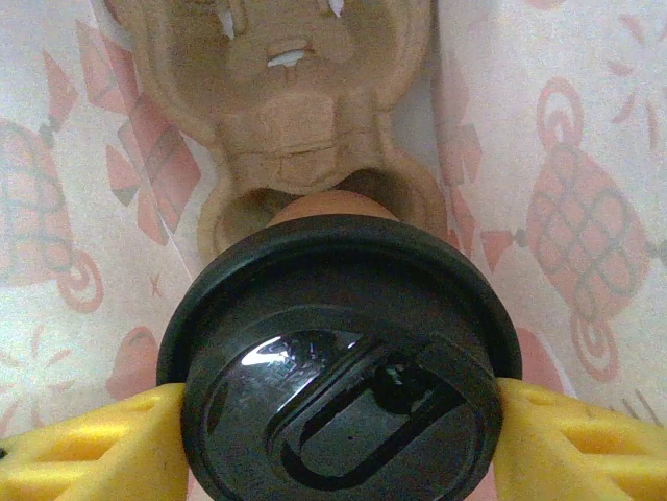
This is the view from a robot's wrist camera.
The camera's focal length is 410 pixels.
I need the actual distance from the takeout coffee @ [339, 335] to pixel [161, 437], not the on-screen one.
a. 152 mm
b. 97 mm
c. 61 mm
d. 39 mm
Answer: d
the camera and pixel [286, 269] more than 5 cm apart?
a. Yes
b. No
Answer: a
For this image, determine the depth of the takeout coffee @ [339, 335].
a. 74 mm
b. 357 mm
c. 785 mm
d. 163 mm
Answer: a
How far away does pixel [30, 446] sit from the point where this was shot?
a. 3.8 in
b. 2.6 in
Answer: b
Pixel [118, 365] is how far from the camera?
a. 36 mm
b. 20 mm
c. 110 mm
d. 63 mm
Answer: c
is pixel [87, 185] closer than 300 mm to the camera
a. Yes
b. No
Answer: a
